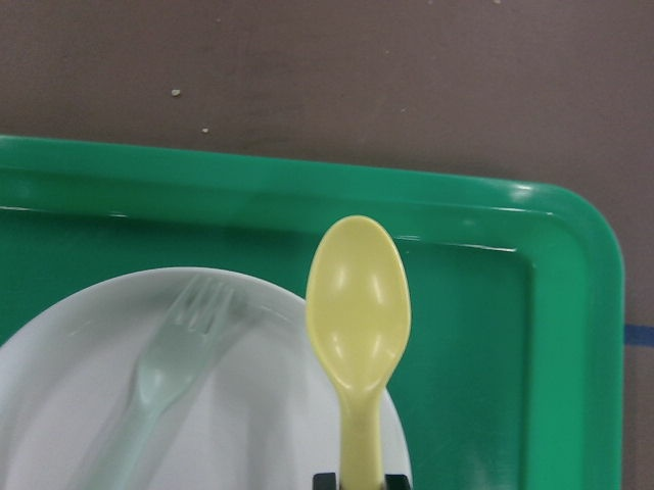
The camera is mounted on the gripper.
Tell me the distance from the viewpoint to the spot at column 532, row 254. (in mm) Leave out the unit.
227
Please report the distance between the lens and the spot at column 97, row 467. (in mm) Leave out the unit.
198
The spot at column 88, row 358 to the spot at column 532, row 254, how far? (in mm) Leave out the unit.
207
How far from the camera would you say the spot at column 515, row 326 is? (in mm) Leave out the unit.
226
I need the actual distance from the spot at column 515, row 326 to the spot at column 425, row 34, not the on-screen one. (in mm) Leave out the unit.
152
